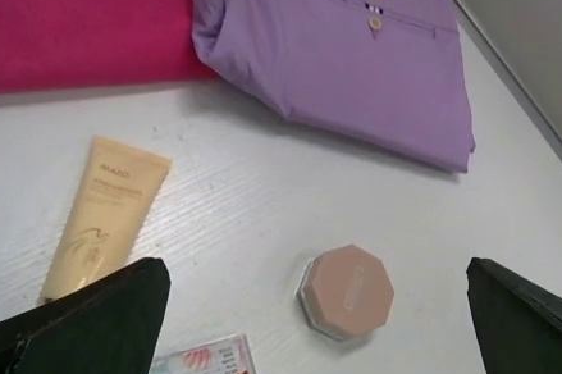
[request] Approaching the cream tube to sweep it apart from the round tan compact: come at it from the left or right, in camera terms?
[reply] right
[request] If the robot turns its camera a little to the left, does the cream tube move toward the middle of the view?
[reply] yes
